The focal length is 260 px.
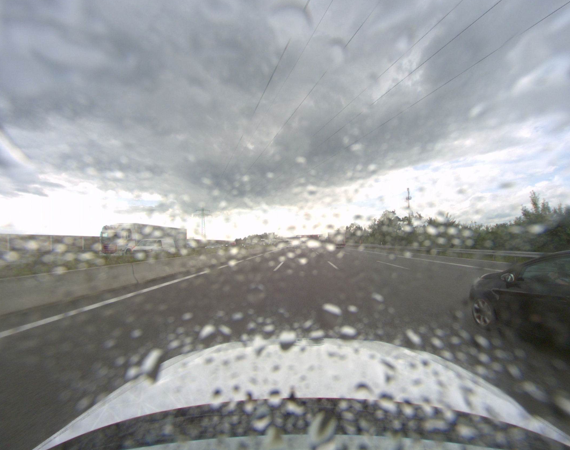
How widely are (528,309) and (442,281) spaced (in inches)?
251

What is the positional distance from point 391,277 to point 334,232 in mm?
45429

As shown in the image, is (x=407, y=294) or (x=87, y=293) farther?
(x=87, y=293)

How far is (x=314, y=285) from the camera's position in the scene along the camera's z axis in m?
8.94

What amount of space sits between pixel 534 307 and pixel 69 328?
24.5 feet

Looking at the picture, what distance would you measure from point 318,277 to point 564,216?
2041 centimetres

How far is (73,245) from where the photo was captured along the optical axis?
40.2m

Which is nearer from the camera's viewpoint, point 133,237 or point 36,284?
point 36,284

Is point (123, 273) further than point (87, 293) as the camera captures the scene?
Yes

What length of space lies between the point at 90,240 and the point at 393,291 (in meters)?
49.6

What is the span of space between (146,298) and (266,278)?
4718 millimetres

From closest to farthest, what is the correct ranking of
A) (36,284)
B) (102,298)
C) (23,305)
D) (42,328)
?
(42,328), (23,305), (36,284), (102,298)

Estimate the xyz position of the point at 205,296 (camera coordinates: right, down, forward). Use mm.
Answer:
(-2240, 2026, 7427)

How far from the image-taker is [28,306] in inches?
246

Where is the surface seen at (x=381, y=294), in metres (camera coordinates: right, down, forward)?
(2.73, 1.94, 7.13)

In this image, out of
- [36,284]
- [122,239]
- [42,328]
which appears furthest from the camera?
[122,239]

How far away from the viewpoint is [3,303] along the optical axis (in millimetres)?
5882

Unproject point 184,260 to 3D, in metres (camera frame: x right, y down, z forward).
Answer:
(-5.47, 1.94, 14.54)

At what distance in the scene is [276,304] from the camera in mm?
6278

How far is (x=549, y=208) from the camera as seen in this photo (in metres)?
19.6

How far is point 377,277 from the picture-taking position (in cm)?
1045

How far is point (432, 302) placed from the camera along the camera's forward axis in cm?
600

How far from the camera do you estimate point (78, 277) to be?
7.82 metres
